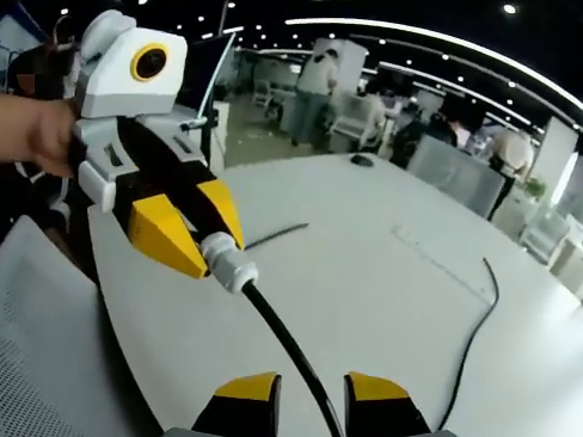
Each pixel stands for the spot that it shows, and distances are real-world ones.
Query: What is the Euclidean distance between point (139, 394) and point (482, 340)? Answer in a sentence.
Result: In the real scene, point (139, 394) and point (482, 340) are separated by 53.1 cm, point to point.
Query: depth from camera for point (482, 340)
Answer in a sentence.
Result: From the viewpoint of this photo, point (482, 340) is 31.5 cm away.
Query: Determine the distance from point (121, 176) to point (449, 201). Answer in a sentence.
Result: The Euclidean distance from point (121, 176) to point (449, 201) measures 109.8 cm.
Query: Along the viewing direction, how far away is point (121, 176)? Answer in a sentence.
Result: Point (121, 176) appears at a camera distance of 9.6 cm.
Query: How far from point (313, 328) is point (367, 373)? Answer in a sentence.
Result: The estimated distance from point (313, 328) to point (367, 373) is 9.2 cm.
